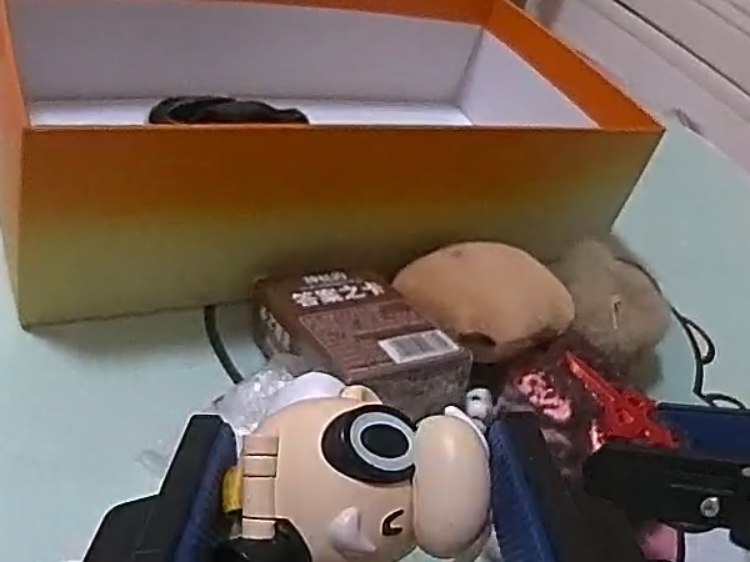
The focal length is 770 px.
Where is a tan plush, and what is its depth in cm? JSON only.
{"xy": [484, 292], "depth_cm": 22.9}
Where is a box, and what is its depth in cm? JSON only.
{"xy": [88, 21], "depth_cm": 27.8}
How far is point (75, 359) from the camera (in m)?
0.203
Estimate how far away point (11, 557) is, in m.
0.151
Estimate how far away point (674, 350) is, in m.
0.288
